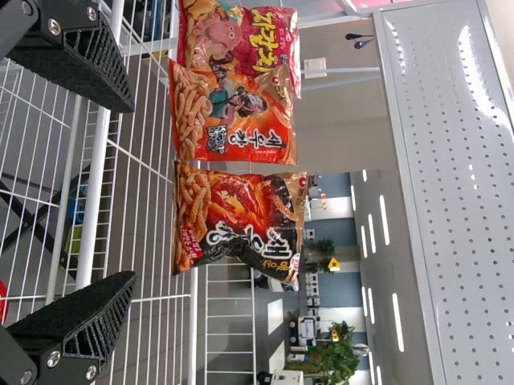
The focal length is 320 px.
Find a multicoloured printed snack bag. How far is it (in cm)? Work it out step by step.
Pixel: (249, 42)
Endpoints: (178, 40), (299, 53)
Size in the image = √((299 - 178)² + (53 - 40)²) = 122 px
Physical size ≈ 21.5 cm
Distance from the camera = focal length × physical size / size in the image = 320 × 21.5 / 122 = 56.4 cm
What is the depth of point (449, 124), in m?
0.506
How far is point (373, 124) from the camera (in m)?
1.648
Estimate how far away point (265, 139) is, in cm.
52.1
